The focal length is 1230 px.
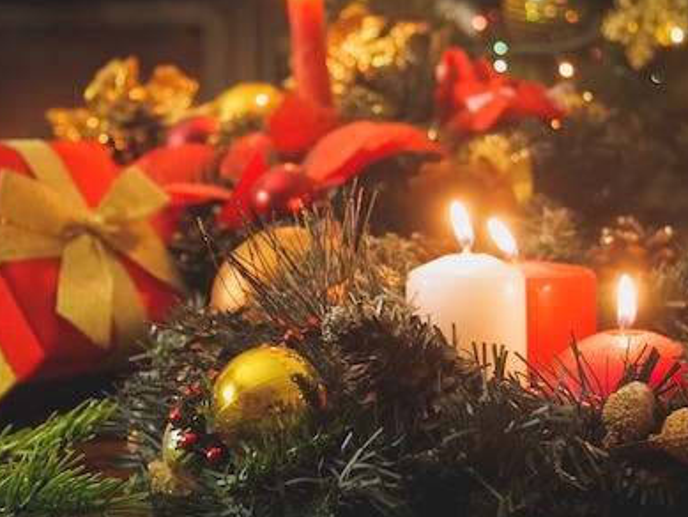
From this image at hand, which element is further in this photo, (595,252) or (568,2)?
(568,2)

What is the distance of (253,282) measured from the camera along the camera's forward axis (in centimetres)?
78

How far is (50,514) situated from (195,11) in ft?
5.68

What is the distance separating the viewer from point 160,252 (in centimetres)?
121

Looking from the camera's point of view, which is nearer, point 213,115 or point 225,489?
point 225,489

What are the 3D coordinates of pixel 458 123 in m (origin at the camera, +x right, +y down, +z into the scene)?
(0.12, -0.15, 1.32)

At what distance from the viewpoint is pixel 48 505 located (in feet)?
2.27

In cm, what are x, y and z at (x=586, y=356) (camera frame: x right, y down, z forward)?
(15, 6, 76)

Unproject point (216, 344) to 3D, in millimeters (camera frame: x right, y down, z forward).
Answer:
(-81, 55, 787)

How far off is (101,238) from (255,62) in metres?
1.19

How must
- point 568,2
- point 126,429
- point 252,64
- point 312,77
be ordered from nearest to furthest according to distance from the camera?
point 126,429
point 312,77
point 568,2
point 252,64

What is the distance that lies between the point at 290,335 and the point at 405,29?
86 centimetres

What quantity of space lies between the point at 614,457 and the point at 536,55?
3.54 ft

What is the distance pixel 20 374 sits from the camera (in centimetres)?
108

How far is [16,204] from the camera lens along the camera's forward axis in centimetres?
110

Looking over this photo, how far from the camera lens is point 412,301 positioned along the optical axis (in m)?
0.78

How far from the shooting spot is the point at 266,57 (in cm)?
230

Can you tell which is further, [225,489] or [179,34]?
[179,34]

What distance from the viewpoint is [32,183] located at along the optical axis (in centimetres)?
112

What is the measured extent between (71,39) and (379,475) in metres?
1.90

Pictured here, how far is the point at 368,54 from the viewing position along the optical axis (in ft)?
4.93

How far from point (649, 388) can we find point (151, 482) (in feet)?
1.01

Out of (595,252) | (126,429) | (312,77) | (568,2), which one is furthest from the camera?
(568,2)
